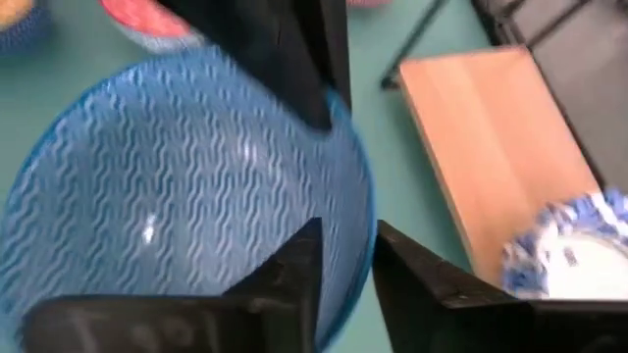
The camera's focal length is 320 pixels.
Question: Which way should the end effector shift to line up with the grey-blue patterned bowl near (x=178, y=175), left or right?
Answer: left

Question: Find the distance between the grey-blue patterned bowl near (x=178, y=175) and the camera. Use mm. Roughly is fine. Digits only.
Answer: 144

